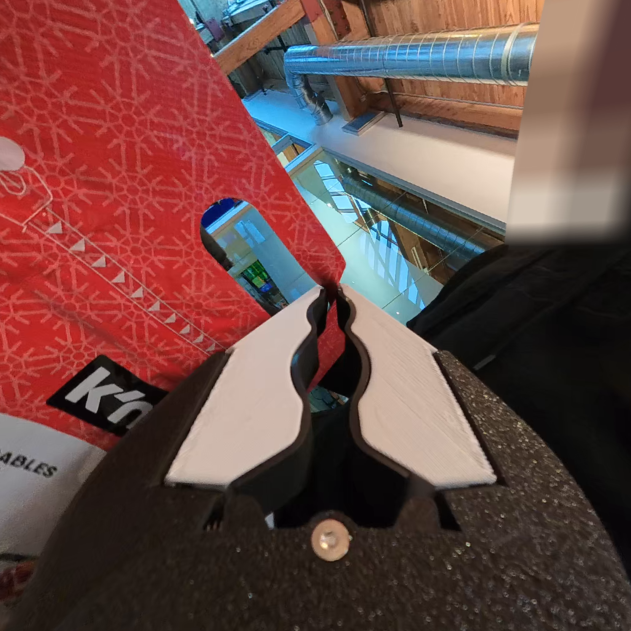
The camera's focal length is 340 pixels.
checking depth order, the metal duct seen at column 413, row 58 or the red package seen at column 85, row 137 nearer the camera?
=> It's the red package.
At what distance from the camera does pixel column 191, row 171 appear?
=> Close to 10.3 cm.
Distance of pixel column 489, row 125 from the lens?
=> 284.5 cm.
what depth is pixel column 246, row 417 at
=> I'd estimate 7.6 cm.
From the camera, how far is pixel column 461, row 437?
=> Roughly 6.9 cm from the viewpoint.
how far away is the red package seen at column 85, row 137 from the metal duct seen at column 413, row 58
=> Best guess: 278.1 cm.
